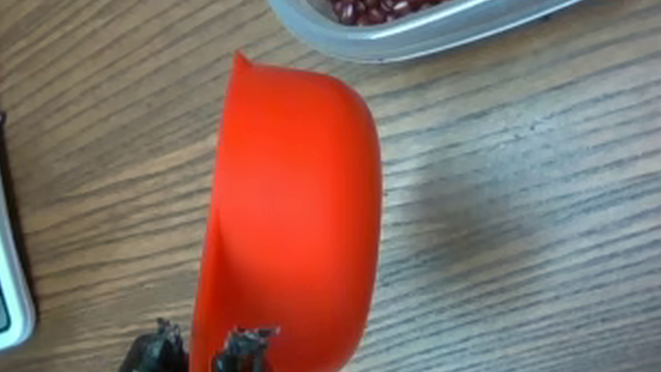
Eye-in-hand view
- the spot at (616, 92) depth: 26.6 centimeters
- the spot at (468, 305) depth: 27.6 centimeters
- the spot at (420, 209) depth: 28.4 centimeters
